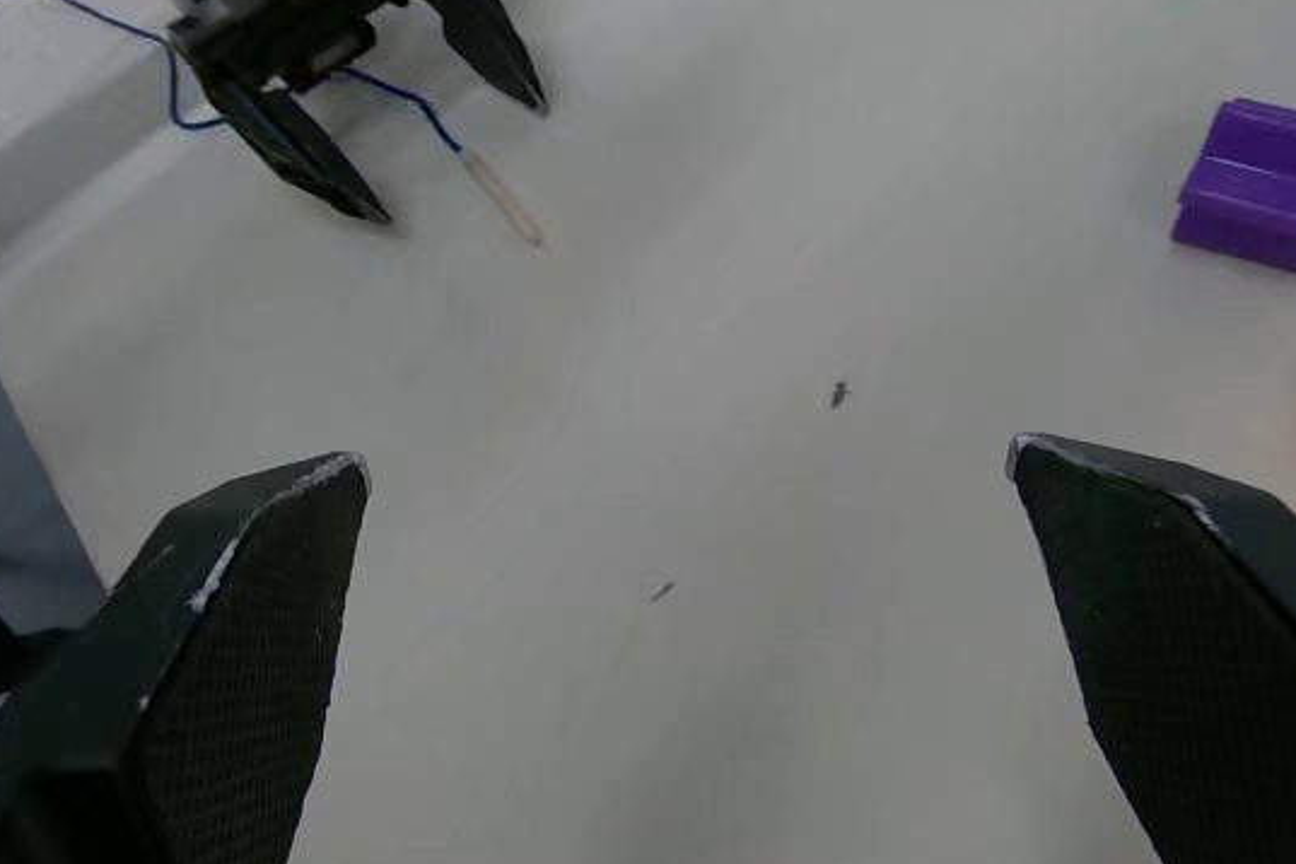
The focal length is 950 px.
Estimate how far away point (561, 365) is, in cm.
24.5
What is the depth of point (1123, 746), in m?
0.083
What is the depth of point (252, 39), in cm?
30.1
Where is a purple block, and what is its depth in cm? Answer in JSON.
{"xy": [1268, 189], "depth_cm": 20.3}
